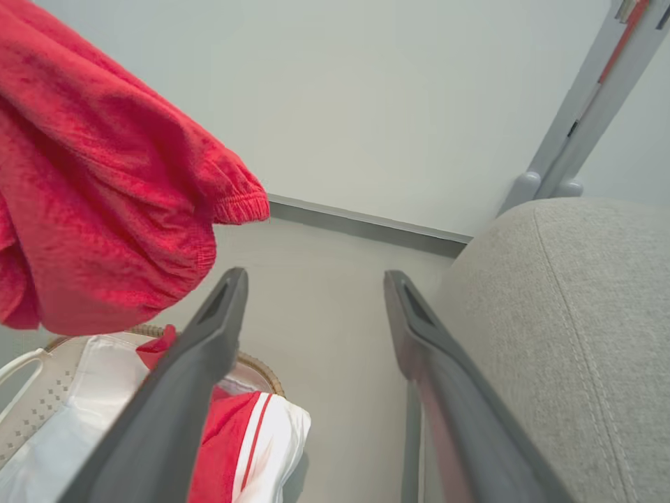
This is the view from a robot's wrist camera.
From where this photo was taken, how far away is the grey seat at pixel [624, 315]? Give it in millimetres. 242 mm
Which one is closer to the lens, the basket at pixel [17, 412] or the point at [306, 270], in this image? the basket at pixel [17, 412]
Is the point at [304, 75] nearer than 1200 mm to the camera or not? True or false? true
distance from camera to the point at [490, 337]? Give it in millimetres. 299 mm
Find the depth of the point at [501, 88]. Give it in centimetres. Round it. 57 cm
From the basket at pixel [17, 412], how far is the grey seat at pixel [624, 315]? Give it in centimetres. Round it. 58 cm
